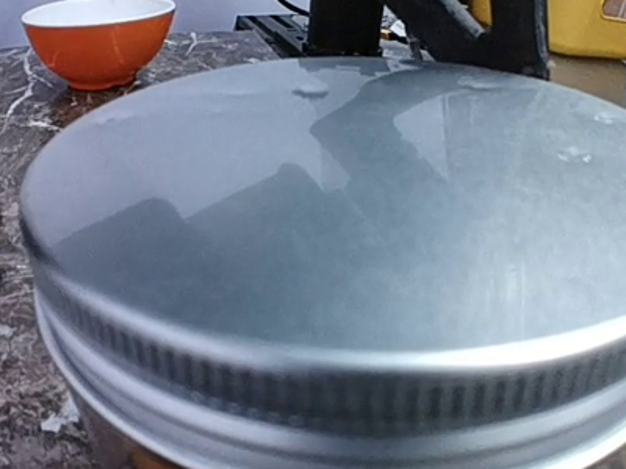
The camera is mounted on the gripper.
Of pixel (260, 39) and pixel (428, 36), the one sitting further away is pixel (260, 39).
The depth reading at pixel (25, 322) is 6.6 inches.
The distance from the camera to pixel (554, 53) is 22.7 inches.
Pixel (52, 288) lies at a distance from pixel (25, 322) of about 5.9 inches.
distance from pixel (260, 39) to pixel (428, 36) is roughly 16.9 inches
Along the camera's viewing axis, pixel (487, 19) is 25.5 inches out.
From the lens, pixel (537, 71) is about 3.6 inches away.
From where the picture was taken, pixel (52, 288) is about 1.7 inches away.
